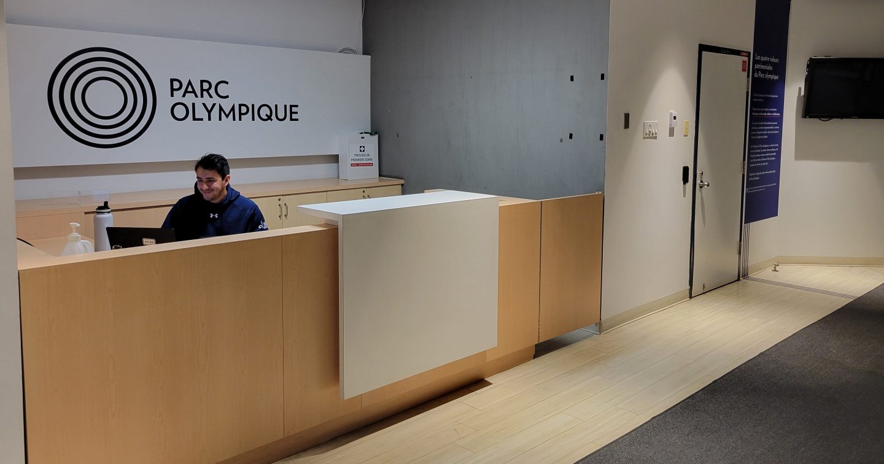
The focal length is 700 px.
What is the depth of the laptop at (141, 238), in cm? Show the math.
Opposite edges: (107, 238), (176, 238)
Actual size ≈ 31.2 cm
Size in the image = 176 − 107 = 69 px
Distance = focal length × actual size / size in the image = 700 × 31.2 / 69 = 316.5 cm
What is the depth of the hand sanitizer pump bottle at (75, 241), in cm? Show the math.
Opposite edges: (77, 222), (77, 254)
Actual size ≈ 14.7 cm
Size in the image = 254 − 222 = 32 px
Distance = focal length × actual size / size in the image = 700 × 14.7 / 32 = 321.6 cm
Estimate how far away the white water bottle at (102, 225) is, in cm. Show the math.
Opposite edges: (104, 200), (104, 250)
Actual size ≈ 26.0 cm
Size in the image = 250 − 200 = 50 px
Distance = focal length × actual size / size in the image = 700 × 26.0 / 50 = 364.0 cm
